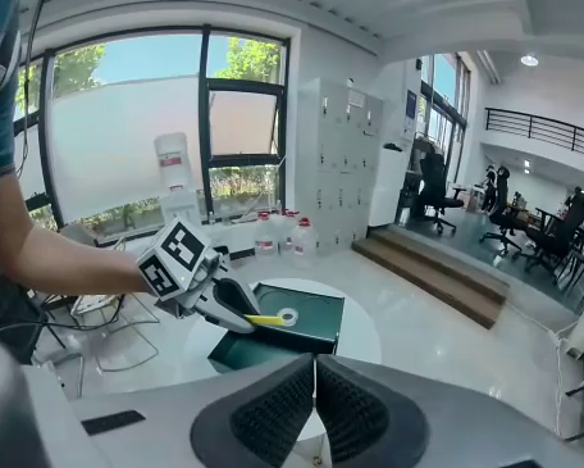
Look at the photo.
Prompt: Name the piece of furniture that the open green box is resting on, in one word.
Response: Table

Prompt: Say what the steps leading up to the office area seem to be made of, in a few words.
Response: Brown wood

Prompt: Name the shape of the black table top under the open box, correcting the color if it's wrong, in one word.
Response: White

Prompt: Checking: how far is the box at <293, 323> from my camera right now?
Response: 44cm

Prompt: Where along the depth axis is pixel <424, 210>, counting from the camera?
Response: 368cm

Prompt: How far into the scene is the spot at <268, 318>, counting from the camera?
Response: 28cm

